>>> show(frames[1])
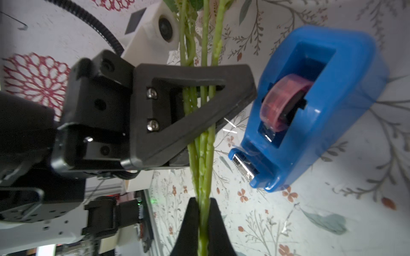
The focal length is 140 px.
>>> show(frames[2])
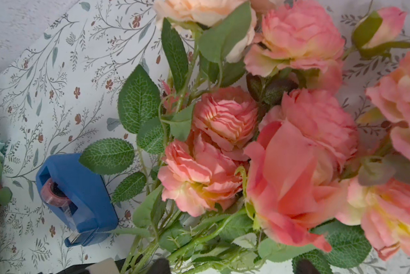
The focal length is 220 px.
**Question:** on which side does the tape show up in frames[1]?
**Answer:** right

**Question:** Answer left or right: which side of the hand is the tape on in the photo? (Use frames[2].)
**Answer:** left

